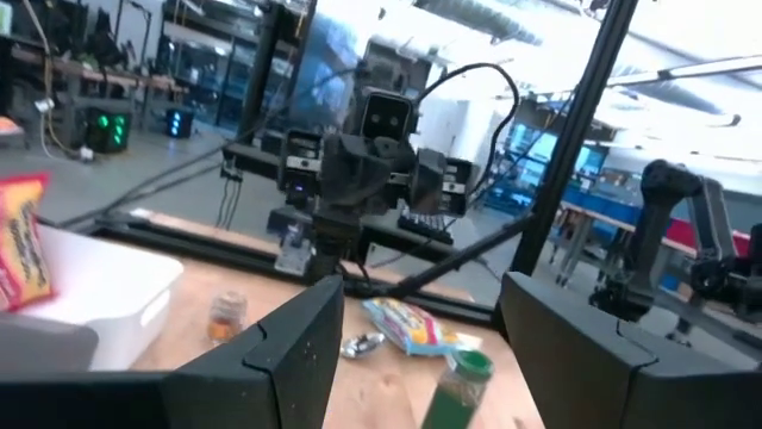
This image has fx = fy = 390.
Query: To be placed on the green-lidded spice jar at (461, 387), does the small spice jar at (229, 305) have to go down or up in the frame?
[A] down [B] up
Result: [A]
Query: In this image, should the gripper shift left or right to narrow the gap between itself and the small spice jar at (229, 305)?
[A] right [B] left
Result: [B]
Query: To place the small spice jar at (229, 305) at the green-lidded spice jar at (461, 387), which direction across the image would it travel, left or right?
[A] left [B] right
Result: [B]
